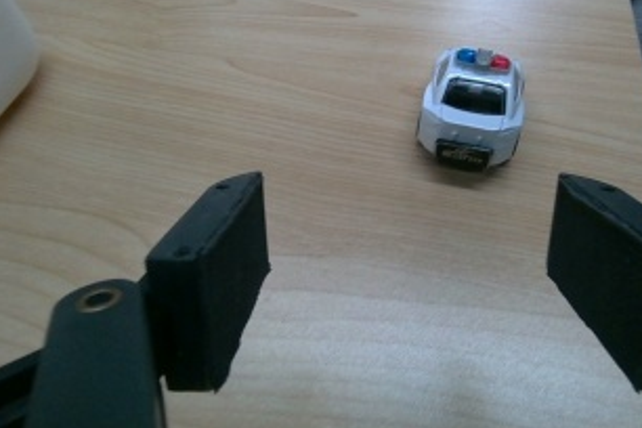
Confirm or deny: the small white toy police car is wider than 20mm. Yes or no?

Yes.

